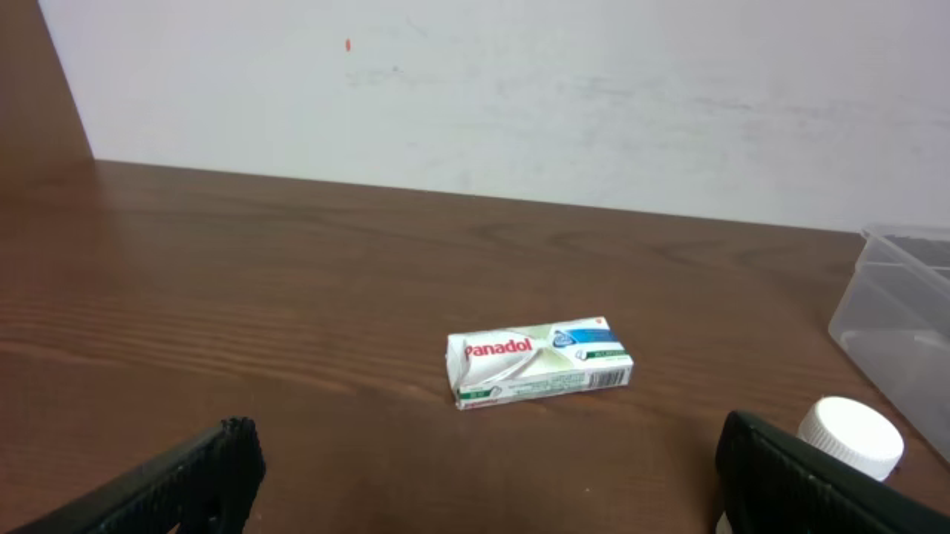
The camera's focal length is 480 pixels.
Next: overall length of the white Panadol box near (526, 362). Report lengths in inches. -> 4.8 in
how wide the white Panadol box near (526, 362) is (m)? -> 0.048 m
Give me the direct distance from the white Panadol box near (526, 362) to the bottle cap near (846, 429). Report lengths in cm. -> 17.7 cm
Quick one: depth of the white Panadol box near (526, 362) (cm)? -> 32.0 cm
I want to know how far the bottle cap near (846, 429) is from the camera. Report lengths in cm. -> 18.0 cm
